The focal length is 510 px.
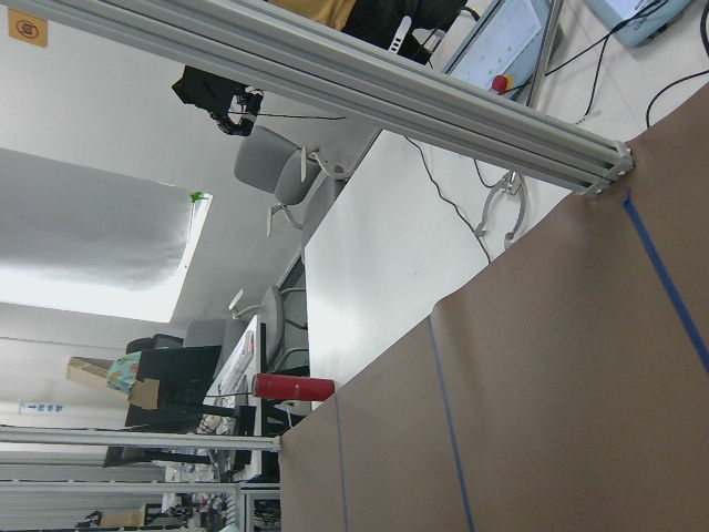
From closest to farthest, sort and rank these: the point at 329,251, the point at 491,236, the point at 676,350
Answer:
the point at 676,350, the point at 491,236, the point at 329,251

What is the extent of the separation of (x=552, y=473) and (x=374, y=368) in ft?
1.552

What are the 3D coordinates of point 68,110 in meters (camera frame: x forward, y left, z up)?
(2.711, 1.526, 0.817)

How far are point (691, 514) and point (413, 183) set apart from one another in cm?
89.3

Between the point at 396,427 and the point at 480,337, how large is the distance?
27.6cm

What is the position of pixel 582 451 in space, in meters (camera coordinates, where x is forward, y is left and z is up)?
(0.574, -0.254, -0.210)

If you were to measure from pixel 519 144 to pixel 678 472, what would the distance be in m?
0.348

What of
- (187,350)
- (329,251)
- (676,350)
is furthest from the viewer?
(187,350)

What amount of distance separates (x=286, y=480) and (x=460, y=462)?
2.519 feet

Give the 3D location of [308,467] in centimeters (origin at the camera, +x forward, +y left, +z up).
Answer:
(126.2, 11.7, -50.0)

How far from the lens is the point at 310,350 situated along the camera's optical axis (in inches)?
65.17

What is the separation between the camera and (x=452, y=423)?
78.8 centimetres

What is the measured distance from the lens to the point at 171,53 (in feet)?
1.338

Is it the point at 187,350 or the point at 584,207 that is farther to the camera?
the point at 187,350

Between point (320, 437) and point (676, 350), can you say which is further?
point (320, 437)

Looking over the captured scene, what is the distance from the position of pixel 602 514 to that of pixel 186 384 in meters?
1.927

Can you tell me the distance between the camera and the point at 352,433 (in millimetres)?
1078

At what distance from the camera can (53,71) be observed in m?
2.515

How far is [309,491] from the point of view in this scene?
1231 mm

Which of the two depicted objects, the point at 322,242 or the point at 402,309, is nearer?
the point at 402,309

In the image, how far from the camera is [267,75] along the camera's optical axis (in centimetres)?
43.3

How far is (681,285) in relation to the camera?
50.4 centimetres

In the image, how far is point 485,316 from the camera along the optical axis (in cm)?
75.6
